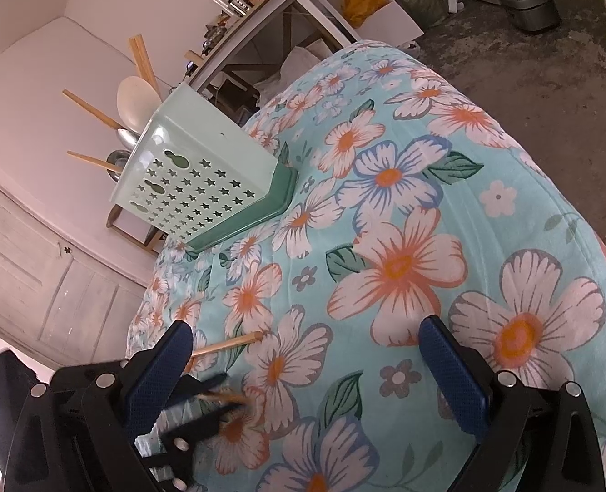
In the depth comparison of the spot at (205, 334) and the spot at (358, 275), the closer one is the spot at (358, 275).
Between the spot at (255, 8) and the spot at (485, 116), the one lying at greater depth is the spot at (255, 8).
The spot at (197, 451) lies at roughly 0.151 meters from the camera.
